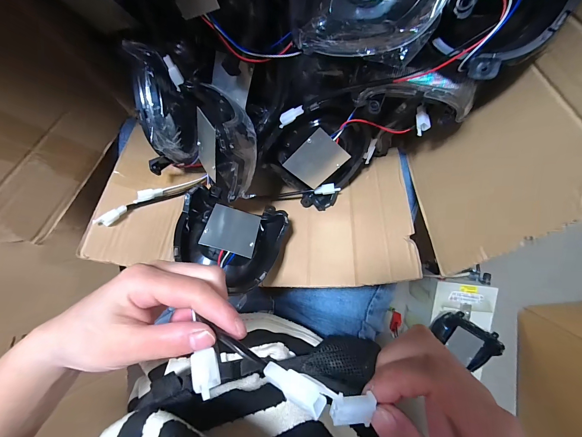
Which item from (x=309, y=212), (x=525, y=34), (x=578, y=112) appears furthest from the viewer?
(x=309, y=212)

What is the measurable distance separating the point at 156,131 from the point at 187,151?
0.168 feet

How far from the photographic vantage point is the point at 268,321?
34.1 cm

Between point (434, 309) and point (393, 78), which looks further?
point (434, 309)

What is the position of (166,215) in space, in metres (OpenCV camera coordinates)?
(-0.168, -0.004, 0.362)

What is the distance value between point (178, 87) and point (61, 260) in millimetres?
271

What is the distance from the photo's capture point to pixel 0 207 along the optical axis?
0.267 metres

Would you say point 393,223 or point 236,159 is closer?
point 236,159

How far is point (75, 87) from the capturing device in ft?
1.109

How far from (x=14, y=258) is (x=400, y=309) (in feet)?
2.791

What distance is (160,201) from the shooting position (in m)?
0.368

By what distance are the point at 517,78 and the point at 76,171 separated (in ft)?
1.649

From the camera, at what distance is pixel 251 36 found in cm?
27.4

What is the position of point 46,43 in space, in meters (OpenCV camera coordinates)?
(-0.280, -0.201, 0.310)

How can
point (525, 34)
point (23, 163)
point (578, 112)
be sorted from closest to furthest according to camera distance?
point (578, 112) < point (525, 34) < point (23, 163)

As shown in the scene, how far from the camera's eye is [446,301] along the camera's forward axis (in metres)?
0.653

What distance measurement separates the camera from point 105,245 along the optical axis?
0.317 m

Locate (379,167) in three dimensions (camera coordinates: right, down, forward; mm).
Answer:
(134, -77, 408)

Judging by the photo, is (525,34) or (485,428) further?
(525,34)

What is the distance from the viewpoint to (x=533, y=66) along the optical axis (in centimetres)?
25.5

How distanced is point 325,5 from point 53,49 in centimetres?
31.7

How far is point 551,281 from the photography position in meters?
1.006

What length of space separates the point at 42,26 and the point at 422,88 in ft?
1.382
